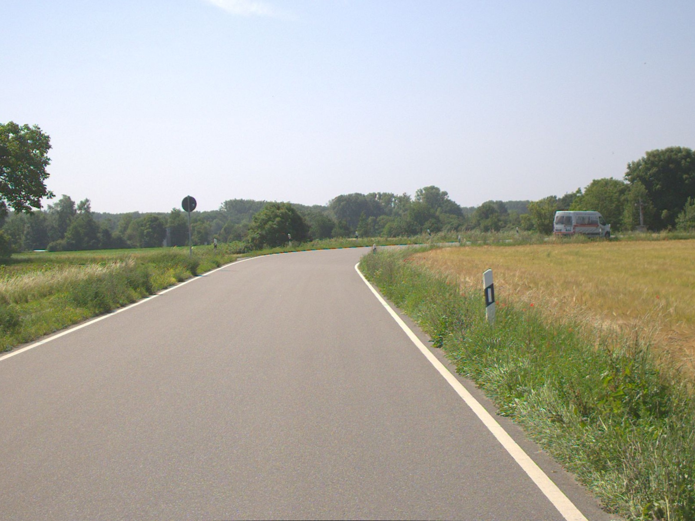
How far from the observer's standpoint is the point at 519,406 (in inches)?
502

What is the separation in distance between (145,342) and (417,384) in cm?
695

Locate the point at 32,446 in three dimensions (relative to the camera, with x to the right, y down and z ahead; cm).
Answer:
(-230, 136, 1086)

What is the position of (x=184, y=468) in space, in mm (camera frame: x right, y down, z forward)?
(-1076, 1364, 9828)

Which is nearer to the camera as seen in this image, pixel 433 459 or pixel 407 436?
pixel 433 459

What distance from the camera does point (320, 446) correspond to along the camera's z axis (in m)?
10.8

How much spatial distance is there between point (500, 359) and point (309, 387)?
1.94 meters

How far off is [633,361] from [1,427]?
5.07 m

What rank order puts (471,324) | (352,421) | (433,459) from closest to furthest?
(433,459), (352,421), (471,324)

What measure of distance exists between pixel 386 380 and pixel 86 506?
7537mm

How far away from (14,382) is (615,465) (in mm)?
8484

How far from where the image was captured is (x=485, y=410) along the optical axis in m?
13.1

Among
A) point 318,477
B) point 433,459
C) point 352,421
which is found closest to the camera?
point 318,477

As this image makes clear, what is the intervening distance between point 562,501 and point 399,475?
131cm

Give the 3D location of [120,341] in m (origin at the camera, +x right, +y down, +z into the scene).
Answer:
(-3.23, 1.16, 21.18)

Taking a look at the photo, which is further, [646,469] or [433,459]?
[433,459]

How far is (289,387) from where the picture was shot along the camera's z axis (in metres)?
15.0

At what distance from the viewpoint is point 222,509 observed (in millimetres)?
8333

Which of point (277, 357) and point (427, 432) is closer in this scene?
point (427, 432)

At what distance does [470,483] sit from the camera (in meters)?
9.25

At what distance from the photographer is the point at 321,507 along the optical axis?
840 centimetres

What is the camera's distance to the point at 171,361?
1796 cm

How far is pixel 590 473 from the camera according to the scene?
922cm
